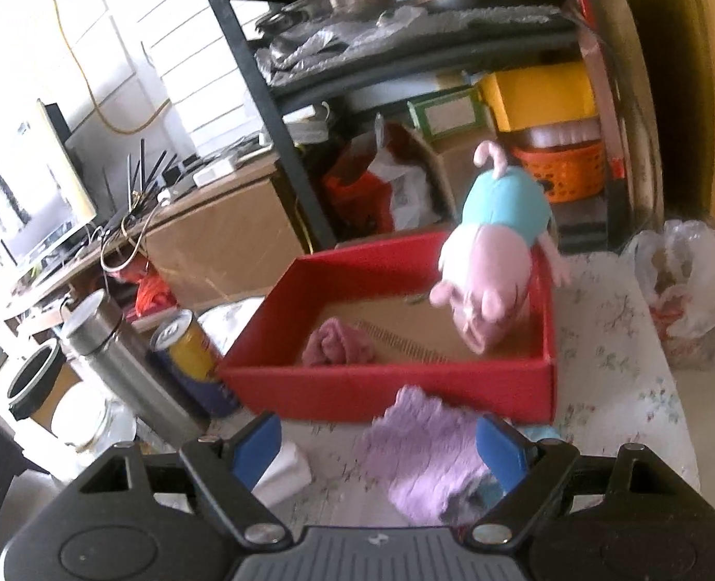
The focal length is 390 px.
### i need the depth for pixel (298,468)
27.6 centimetres

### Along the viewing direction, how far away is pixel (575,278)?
35.1 centimetres

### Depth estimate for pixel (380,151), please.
73.9 centimetres

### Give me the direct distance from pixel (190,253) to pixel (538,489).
88.4 centimetres

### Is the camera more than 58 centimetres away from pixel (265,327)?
no

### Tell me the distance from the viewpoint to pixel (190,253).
83.0 centimetres

